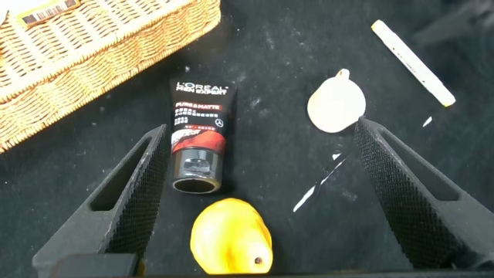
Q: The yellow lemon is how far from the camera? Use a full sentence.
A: In this image, the depth of the yellow lemon is roughly 0.187m.
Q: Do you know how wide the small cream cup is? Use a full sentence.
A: The real-world width of the small cream cup is close to 0.064m.
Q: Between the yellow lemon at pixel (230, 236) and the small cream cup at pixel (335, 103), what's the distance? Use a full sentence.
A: distance from the yellow lemon to the small cream cup is roughly 0.180m
